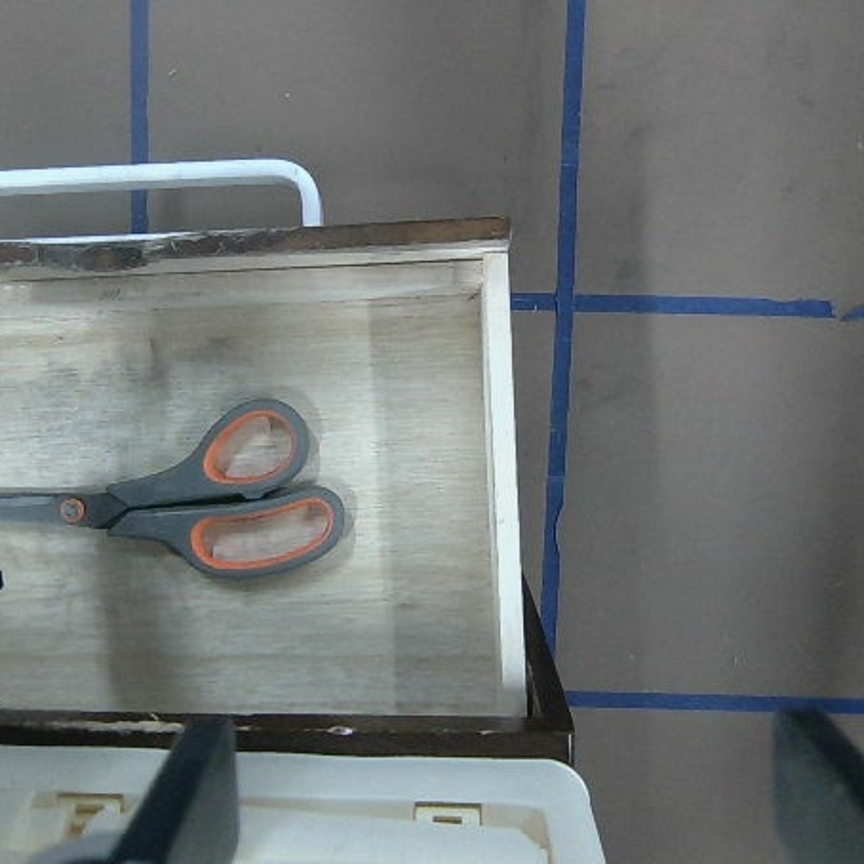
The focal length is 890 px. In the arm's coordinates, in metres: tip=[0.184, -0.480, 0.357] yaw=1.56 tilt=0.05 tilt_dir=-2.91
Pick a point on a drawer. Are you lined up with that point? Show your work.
Drawer: pixel (495, 484)
Spot straight below the gripper: (467, 501)
Offset right in the picture ≈ 0.011 m
Offset up in the picture ≈ 0.014 m
Picture right, in the arm's axes = (cos(yaw), sin(yaw)) = (cos(1.56), sin(1.56)) = (0.011, 1.000)
Picture up, in the arm's axes = (-sin(yaw), cos(yaw)) = (-1.000, 0.011)
Move = offset right * picture right + offset up * picture up = 0.011 * (0.011, 1.000) + 0.014 * (-1.000, 0.011) = (-0.014, 0.011) m
Target = tip + move = (0.184, -0.480) + (-0.014, 0.011) = (0.170, -0.469) m
Distance to move = sqrt((-0.014)^2 + 0.011^2) = 0.018 m
Lined up (within 0.02 m)? 0.018 < 0.02, so yes
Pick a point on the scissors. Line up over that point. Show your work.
Scissors: pixel (183, 514)
Spot straight below the gripper: (467, 501)
Offset right in the picture ≈ -0.126 m
Offset up in the picture ≈ -0.002 m
Picture right, in the arm's axes = (cos(yaw), sin(yaw)) = (cos(1.56), sin(1.56)) = (0.011, 1.000)
Picture up, in the arm's axes = (-sin(yaw), cos(yaw)) = (-1.000, 0.011)
Move = offset right * picture right + offset up * picture up = -0.126 * (0.011, 1.000) + (-0.002) * (-1.000, 0.011) = (0.001, -0.126) m
Target = tip + move = (0.184, -0.480) + (0.001, -0.126) = (0.185, -0.606) m
Distance to move = sqrt(0.001^2 + (-0.126)^2) = 0.126 m
Lined up already (within 0.02 m)? 0.126 >= 0.02, so no
